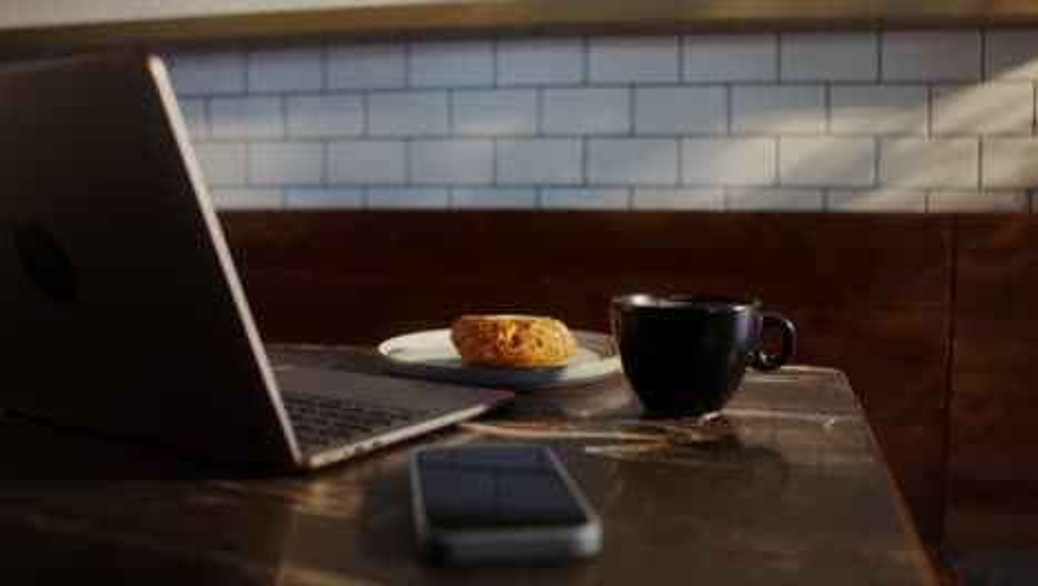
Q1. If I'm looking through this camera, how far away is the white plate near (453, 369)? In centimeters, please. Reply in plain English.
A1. As far as I can tell, the white plate near (453, 369) is 109.3 cm from the camera.

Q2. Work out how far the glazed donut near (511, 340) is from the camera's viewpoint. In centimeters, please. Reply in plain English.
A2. In camera coordinates, the glazed donut near (511, 340) has a depth of 111.5 cm.

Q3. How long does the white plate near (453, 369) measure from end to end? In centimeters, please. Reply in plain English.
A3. At full length, the white plate near (453, 369) measures close to 18.1 cm.

